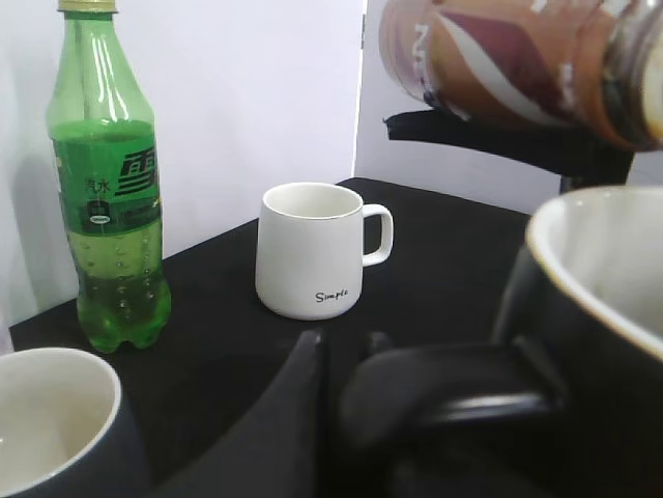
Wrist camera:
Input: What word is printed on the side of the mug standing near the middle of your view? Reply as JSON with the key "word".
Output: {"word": "Simple"}
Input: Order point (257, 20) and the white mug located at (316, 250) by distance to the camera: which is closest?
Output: The white mug located at (316, 250) is closer.
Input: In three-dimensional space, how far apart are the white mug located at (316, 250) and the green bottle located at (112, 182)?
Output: Somewhere around 15.2 centimetres.
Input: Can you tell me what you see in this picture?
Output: I see a plastic drink bottle, a mug and a couple of other cups on a table, with a can lying on its side on a raised support and part of my gripper in the foreground.
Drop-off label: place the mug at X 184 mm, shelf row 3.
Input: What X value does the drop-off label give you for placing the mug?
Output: The label gives an X value of 184 mm.
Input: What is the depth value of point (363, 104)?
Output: Somewhere near 75.1 centimetres.
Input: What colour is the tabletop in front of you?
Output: The tabletop is black.
